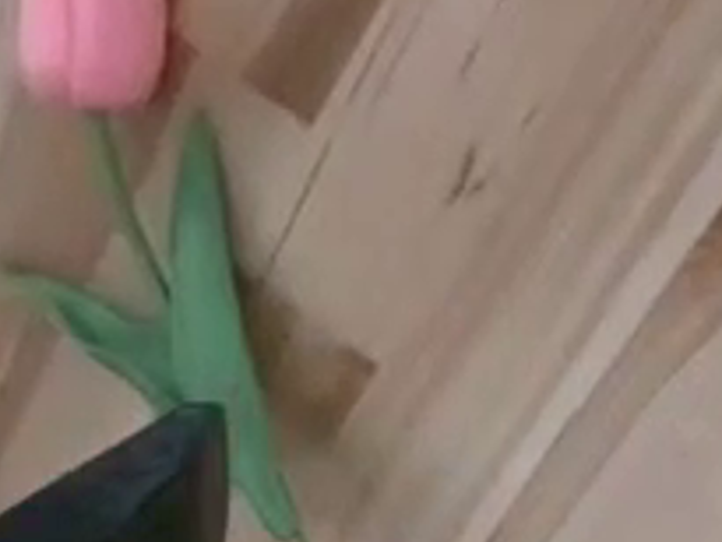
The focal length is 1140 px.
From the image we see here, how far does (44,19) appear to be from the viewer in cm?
25.6

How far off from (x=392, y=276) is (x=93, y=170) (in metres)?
0.084

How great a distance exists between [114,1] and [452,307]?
0.338 ft

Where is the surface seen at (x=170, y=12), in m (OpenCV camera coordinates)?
(-0.046, -0.063, 0.279)

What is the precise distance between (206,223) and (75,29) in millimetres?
54

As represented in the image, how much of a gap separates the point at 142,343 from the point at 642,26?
5.72 inches

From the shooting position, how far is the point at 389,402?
0.909ft

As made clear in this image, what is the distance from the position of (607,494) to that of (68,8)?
164mm

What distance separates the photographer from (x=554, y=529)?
10.54 inches

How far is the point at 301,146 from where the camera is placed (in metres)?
0.274

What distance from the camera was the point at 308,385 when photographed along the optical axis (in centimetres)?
28.4

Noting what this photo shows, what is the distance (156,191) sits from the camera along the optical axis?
28.9cm

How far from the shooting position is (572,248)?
25.4 centimetres

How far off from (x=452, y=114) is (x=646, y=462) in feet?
0.298

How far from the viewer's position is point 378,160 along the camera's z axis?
0.267m

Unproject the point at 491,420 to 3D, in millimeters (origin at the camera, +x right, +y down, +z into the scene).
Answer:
(31, 35, 268)

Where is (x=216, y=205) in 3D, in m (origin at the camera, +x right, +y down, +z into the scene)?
(-0.035, -0.016, 0.279)

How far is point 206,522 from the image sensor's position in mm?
96
